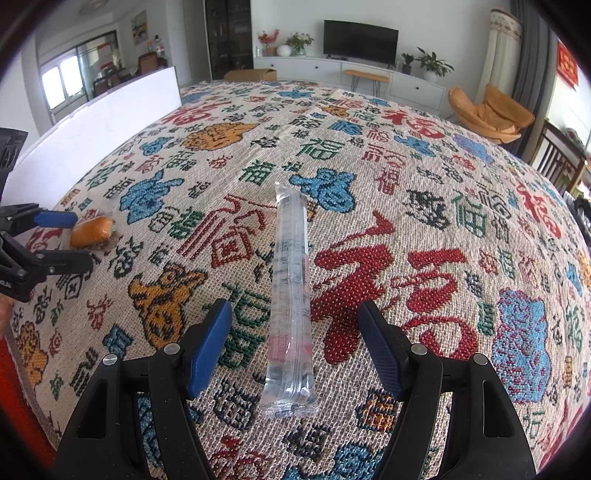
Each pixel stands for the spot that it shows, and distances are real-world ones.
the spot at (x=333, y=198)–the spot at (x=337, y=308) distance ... 9.2 cm
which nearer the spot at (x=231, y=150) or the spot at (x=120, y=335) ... the spot at (x=120, y=335)
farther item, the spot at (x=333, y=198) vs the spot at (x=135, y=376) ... the spot at (x=333, y=198)
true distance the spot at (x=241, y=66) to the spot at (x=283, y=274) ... 340.8 cm
